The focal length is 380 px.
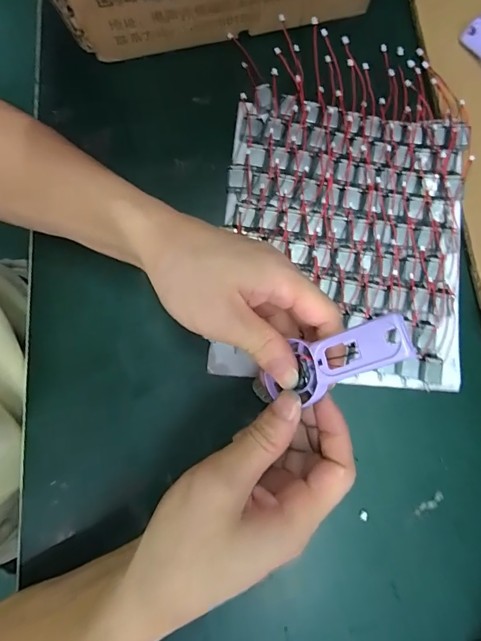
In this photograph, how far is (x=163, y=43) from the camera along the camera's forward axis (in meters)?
0.319

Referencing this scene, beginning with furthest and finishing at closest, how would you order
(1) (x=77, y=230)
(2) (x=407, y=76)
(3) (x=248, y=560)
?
(2) (x=407, y=76)
(1) (x=77, y=230)
(3) (x=248, y=560)

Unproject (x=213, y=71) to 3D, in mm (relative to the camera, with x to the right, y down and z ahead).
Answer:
(-26, -238, 332)

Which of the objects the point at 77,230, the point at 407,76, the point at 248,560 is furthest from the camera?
the point at 407,76

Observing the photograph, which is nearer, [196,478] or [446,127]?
[196,478]

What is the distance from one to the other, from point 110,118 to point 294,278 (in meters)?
0.247

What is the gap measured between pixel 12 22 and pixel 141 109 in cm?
147.6

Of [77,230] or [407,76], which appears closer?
[77,230]

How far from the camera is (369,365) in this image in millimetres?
197

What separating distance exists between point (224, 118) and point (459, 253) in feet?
0.803

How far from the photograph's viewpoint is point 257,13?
11.84 inches

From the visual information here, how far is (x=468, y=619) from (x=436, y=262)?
0.269m

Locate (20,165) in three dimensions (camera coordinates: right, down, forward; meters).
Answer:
(-0.138, -0.101, 0.248)

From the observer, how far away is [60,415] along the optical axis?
1.049 ft

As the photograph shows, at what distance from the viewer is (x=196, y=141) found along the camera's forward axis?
329 millimetres

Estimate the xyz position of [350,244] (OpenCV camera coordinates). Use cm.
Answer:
(9.5, -6.6, 30.6)

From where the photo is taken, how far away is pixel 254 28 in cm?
31.8

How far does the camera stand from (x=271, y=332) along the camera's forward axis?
225 millimetres

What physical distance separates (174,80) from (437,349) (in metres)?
0.339

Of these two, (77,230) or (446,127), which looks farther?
(446,127)

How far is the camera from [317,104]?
0.311 metres

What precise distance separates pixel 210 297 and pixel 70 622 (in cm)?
17.6

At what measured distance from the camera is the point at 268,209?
1.013 ft
